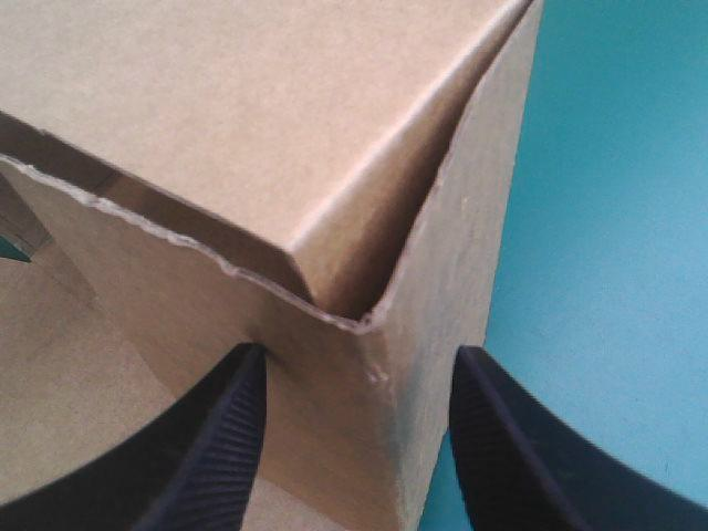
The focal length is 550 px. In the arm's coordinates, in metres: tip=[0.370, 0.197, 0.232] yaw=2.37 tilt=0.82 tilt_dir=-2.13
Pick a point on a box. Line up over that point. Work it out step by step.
Box: pixel (222, 111)
Going straight down, the gripper lands at: (359, 383)
Error right in the image ≈ -0.020 m
Error up in the image ≈ 0.045 m
Image right, in the arm's axes = (cos(yaw), sin(yaw)) = (cos(2.37), sin(2.37)) = (-0.717, 0.697)
Image up, in the arm's axes = (-sin(yaw), cos(yaw)) = (-0.697, -0.717)
Move = error right × image right + error up × image up = -0.020 × (-0.717, 0.697) + 0.045 × (-0.697, -0.717) = (-0.017, -0.046) m
Target = tip + move = (0.370, 0.197) + (-0.017, -0.046) = (0.353, 0.151) m
Distance to move = √((-0.017)² + (-0.046)²) = 0.049 m
Already lined up (within 0.02 m)? 0.049 ≥ 0.02, so no
